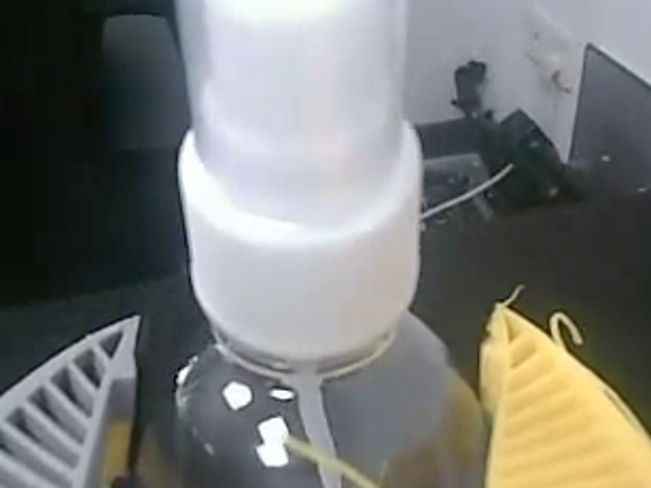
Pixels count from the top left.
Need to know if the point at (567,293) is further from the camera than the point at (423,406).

yep

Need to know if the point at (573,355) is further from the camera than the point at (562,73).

nope

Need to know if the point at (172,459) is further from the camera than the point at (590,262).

nope

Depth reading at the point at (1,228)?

around 24.5 inches

